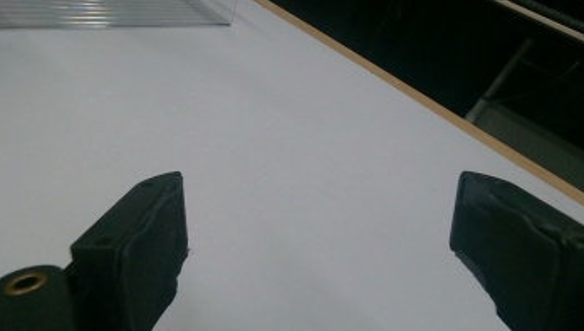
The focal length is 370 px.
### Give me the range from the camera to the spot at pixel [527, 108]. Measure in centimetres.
It's roughly 157.2 cm from the lens.

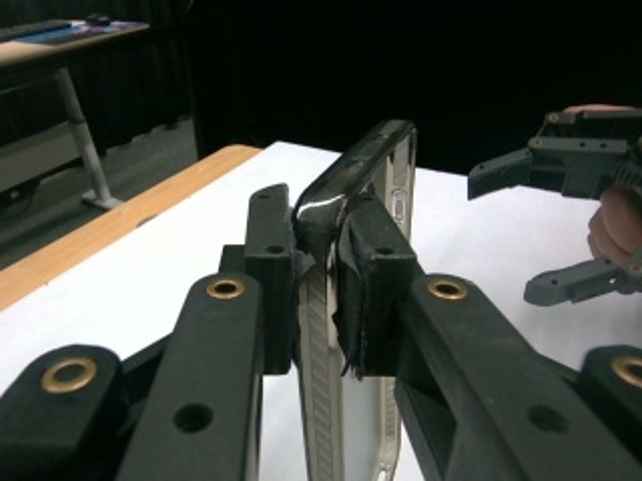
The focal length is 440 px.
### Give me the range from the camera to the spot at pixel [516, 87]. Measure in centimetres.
It's roughly 98.6 cm from the lens.

